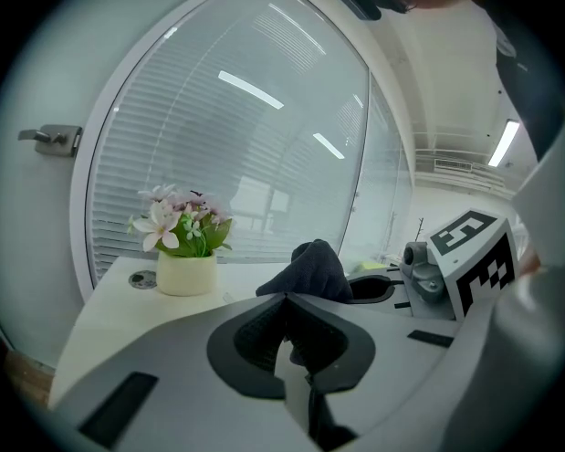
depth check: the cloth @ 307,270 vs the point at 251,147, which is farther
The point at 251,147 lies farther out.

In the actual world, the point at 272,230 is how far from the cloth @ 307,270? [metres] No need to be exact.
I get 0.39 metres.

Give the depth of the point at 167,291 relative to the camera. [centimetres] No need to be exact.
It's 19 centimetres away.

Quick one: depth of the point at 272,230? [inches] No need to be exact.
Roughly 20 inches.

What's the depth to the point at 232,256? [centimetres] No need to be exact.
Roughly 43 centimetres from the viewpoint.

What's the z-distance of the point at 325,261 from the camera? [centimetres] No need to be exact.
13 centimetres from the camera.

